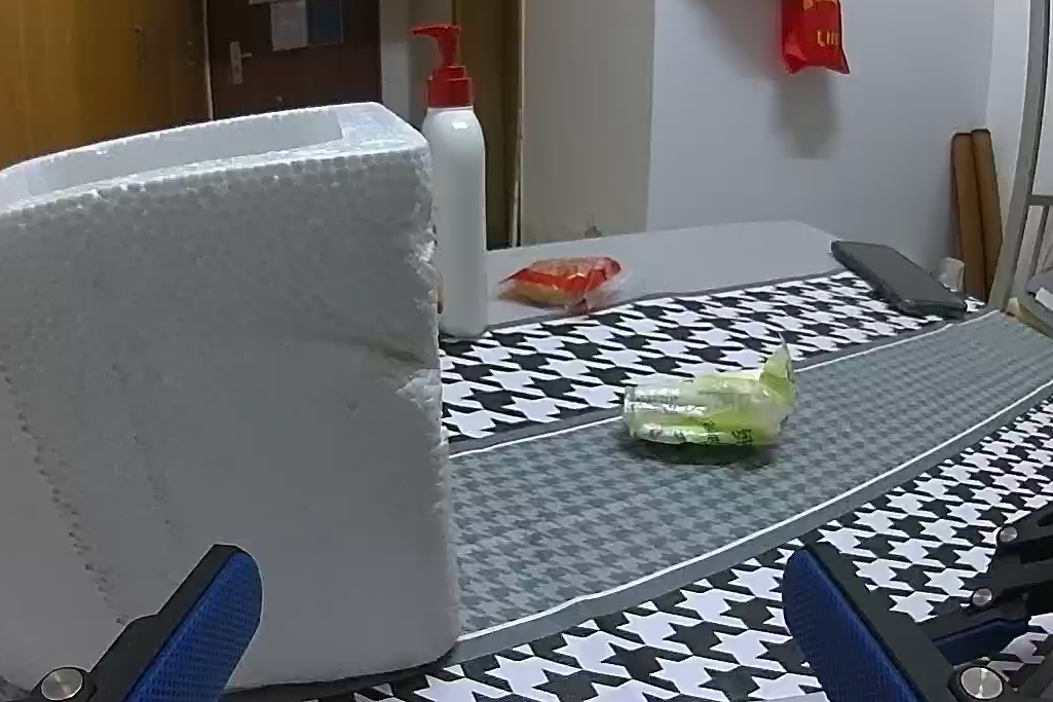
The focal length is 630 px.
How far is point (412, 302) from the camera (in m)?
0.136
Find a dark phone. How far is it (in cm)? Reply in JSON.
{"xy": [896, 276], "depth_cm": 50.0}
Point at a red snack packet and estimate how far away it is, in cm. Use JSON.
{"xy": [562, 279], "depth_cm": 45.3}
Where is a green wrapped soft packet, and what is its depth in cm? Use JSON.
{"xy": [706, 415], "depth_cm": 28.9}
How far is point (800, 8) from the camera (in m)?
1.295
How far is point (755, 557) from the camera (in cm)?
23.6
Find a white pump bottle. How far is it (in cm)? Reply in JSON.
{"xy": [459, 205], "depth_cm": 37.1}
